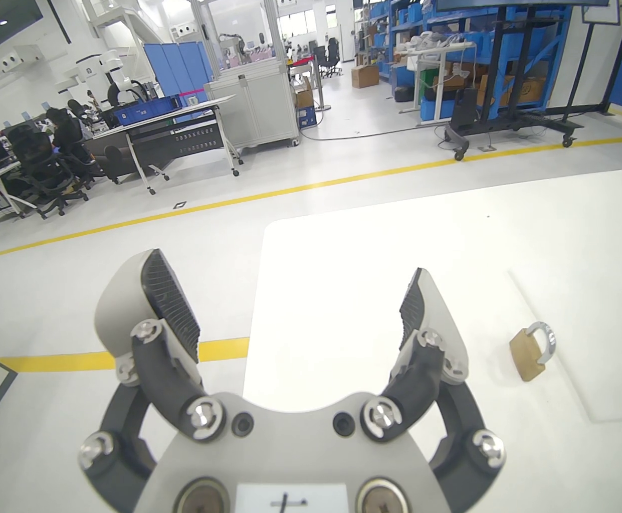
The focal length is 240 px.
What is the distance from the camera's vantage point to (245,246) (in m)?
1.537

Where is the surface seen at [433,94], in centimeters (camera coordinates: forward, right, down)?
(244.7, 126.4, -166.4)

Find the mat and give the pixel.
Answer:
[564, 345]

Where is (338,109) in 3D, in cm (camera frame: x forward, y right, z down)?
(352.8, 40.7, -217.5)

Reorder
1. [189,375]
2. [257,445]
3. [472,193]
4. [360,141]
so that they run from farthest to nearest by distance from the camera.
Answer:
[360,141] → [472,193] → [189,375] → [257,445]

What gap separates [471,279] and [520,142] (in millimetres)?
2308

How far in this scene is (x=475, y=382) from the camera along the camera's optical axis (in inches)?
9.86

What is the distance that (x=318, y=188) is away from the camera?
191.4 cm

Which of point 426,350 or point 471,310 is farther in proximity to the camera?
point 471,310

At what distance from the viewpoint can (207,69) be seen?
3.313 metres

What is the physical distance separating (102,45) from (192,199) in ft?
12.660

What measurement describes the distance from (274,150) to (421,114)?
162.5cm

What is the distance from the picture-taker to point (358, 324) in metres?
0.322

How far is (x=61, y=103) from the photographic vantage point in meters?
3.356

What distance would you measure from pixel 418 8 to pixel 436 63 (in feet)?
4.293

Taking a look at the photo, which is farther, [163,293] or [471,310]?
[471,310]

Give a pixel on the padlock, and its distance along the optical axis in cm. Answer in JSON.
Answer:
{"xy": [531, 351], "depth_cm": 23.3}

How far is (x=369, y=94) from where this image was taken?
12.974 ft

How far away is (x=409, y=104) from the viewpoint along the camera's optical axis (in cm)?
319.7
